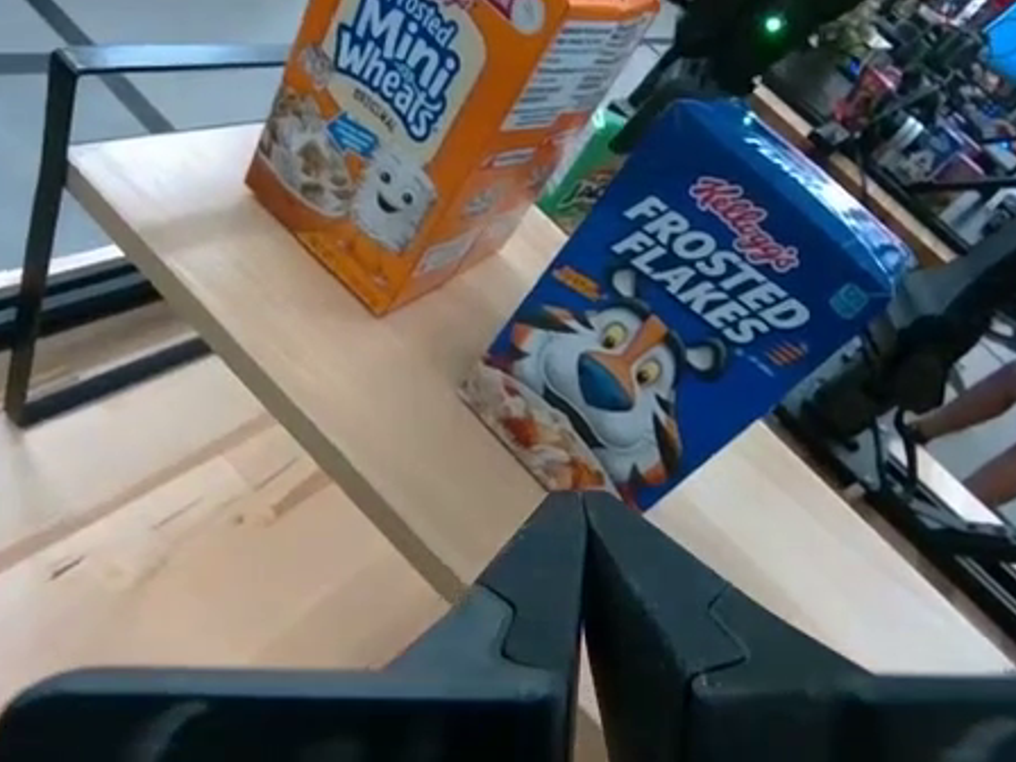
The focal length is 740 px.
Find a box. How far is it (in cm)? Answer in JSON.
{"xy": [720, 277], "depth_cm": 19.3}
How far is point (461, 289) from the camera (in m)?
0.30
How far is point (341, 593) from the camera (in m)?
0.36
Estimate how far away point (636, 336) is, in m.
0.21
